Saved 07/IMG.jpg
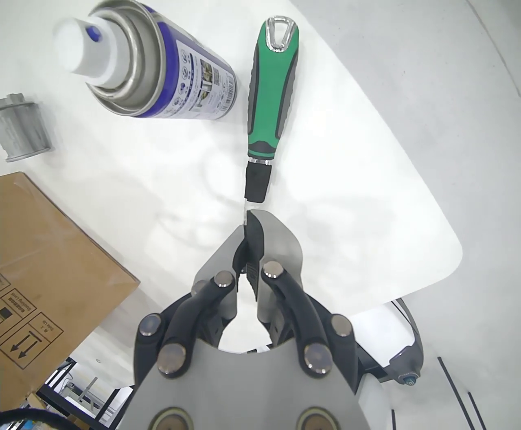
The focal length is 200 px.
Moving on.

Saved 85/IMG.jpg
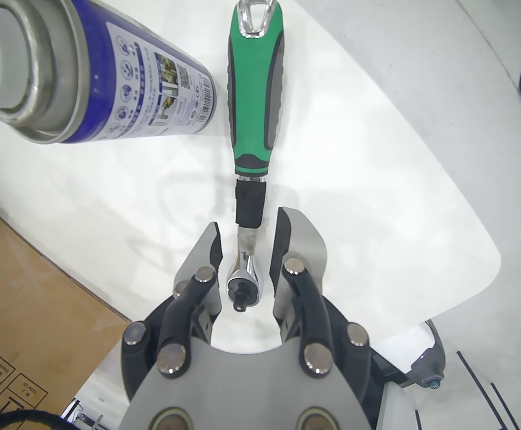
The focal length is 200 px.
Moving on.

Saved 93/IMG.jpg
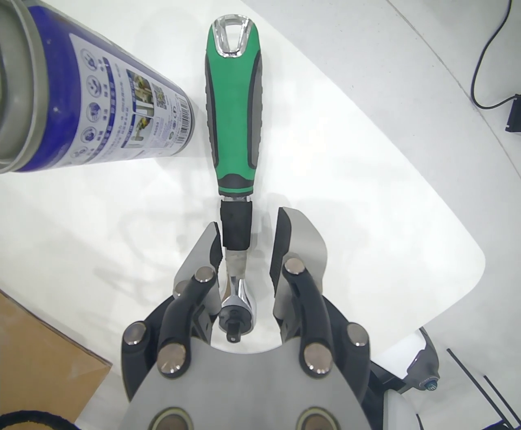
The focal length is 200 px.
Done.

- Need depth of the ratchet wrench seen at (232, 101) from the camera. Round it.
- Roughly 10 cm
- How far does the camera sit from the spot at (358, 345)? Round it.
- Roughly 6 cm
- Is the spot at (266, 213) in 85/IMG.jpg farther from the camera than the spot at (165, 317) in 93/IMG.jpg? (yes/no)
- Yes
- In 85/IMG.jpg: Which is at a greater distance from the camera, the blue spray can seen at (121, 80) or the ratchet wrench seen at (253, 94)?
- The ratchet wrench
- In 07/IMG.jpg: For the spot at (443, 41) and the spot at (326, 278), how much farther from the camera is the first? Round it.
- Roughly 29 cm
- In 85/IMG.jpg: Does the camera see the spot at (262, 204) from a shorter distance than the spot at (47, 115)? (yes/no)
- No
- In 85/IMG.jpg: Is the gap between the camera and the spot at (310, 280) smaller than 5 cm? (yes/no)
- No
